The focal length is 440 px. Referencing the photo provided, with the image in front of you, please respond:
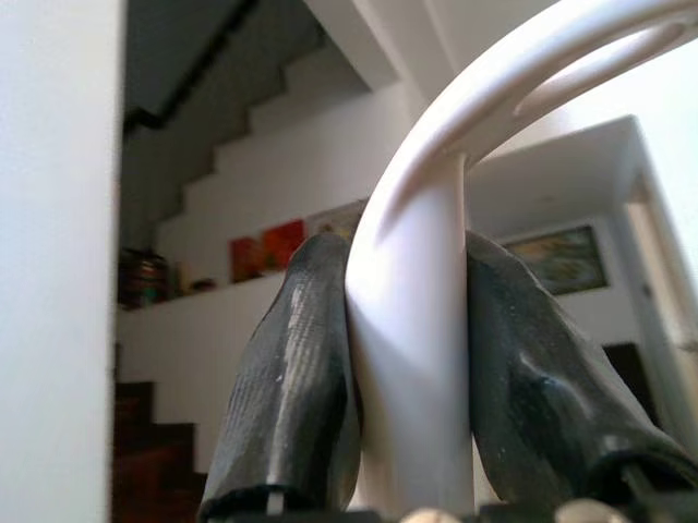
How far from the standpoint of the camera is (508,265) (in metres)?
0.070

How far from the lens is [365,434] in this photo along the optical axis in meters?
0.071

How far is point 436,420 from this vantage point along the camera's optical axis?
0.069 m

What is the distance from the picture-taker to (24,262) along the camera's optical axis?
14.18 inches

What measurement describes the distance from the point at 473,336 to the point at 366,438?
0.080 feet

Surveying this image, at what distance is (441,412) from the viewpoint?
0.069 m

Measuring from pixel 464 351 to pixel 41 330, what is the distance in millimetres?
405

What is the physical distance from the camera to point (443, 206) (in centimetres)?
6.6

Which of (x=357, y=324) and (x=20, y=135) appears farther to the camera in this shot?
(x=20, y=135)

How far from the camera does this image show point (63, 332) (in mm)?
376

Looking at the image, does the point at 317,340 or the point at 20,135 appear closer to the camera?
the point at 317,340

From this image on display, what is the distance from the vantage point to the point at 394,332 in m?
0.067

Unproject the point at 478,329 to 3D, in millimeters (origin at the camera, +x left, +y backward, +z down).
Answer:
(-20, -68, 11)

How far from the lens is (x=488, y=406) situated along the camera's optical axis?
65mm

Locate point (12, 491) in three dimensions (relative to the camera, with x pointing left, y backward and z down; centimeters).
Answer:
(26.2, -33.6, 18.2)

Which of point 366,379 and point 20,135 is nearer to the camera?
point 366,379

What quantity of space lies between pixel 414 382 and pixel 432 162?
0.034 meters

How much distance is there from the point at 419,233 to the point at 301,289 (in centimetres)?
1.9

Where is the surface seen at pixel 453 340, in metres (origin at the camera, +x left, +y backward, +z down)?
(-0.016, -0.068, 0.013)
